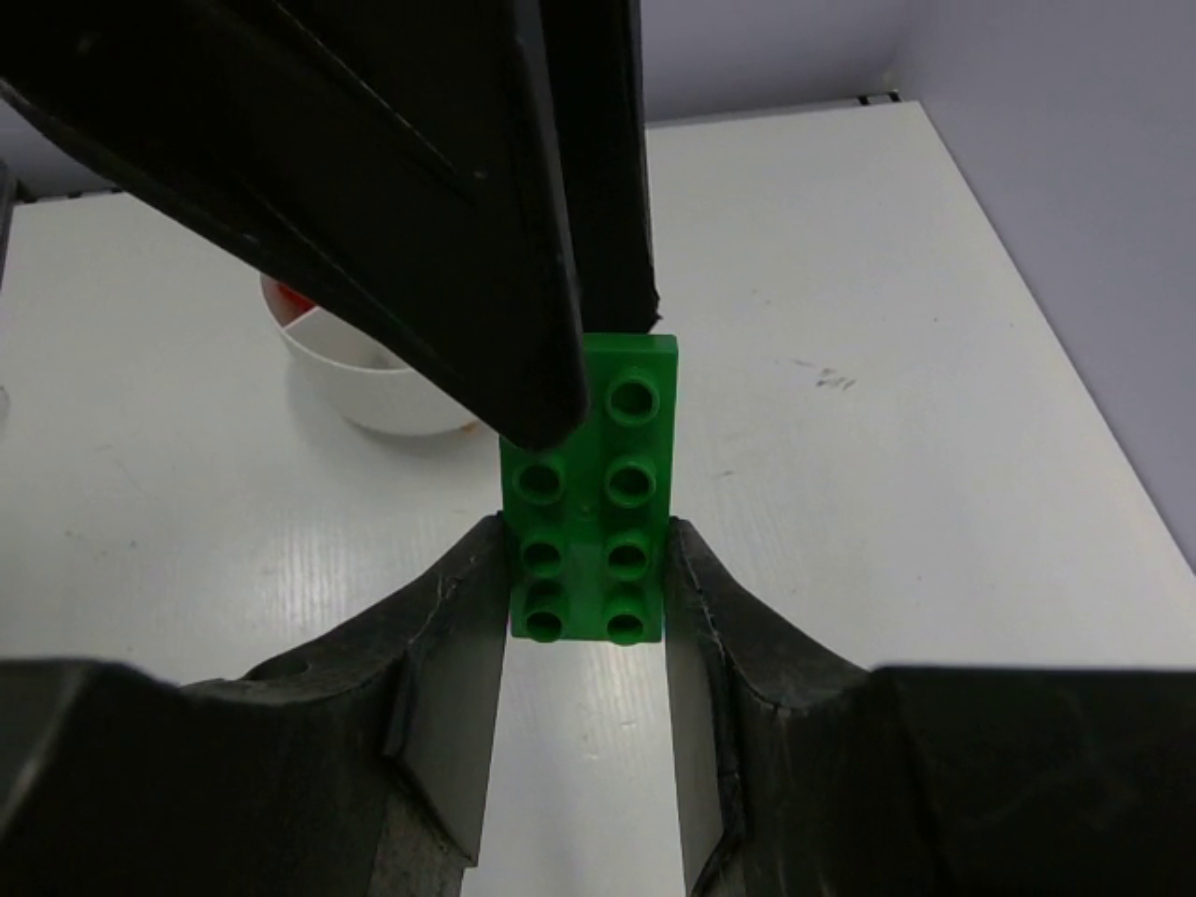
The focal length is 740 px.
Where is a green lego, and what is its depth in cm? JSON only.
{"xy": [583, 503], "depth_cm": 13.4}
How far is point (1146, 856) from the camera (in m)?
0.029
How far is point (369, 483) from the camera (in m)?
0.433
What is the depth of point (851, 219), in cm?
54.9
